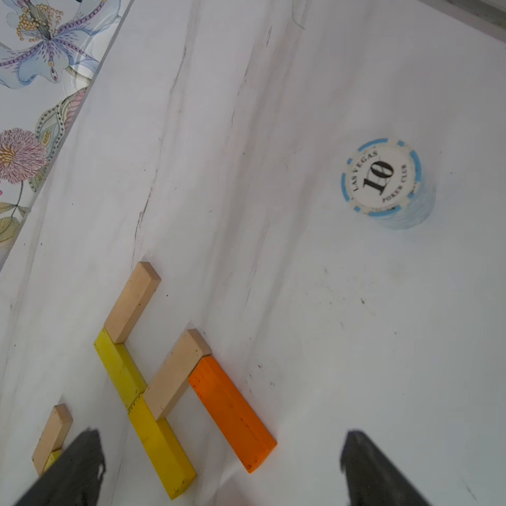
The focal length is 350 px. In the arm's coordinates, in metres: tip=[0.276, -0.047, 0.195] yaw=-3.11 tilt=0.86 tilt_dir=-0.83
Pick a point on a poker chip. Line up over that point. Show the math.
Poker chip: pixel (381, 180)
Where the gripper would land: (381, 370)
Error right in the image ≈ 0.021 m
Error up in the image ≈ 0.101 m
Image right, in the arm's axes = (cos(yaw), sin(yaw)) = (cos(-3.11), sin(-3.11)) = (-1.000, -0.032)
Image up, in the arm's axes = (-sin(yaw), cos(yaw)) = (0.032, -1.000)
Move = error right × image right + error up × image up = 0.021 × (-1.000, -0.032) + 0.101 × (0.032, -1.000) = (-0.018, -0.102) m
Goal = tip + move = (0.276, -0.047) + (-0.018, -0.102) = (0.258, -0.149) m
Distance to move = √((-0.018)² + (-0.102)²) = 0.104 m
Lined up before moving (within 0.02 m)? 0.104 ≥ 0.02, so no
